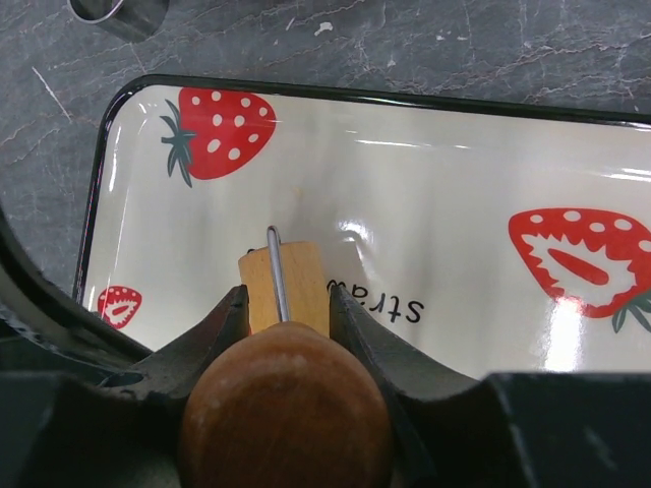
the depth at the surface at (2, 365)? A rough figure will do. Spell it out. fourteen centimetres
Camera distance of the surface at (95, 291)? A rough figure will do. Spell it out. thirty centimetres
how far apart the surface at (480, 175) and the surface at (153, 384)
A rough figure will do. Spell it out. nineteen centimetres
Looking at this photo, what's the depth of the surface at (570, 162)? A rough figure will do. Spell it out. twenty centimetres
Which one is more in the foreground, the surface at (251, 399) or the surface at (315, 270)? the surface at (251, 399)
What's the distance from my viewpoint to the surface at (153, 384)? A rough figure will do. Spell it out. seven centimetres
